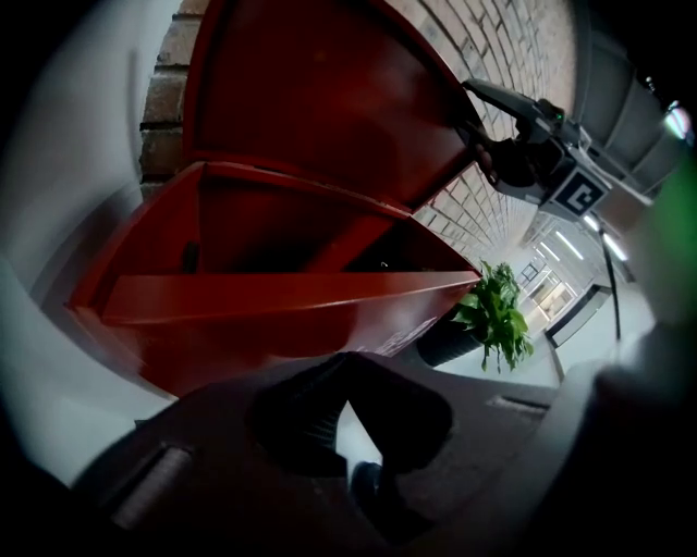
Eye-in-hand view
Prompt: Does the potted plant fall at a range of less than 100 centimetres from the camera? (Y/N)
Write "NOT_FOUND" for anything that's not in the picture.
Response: Y

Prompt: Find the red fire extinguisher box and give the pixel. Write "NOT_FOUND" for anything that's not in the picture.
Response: (272, 299)

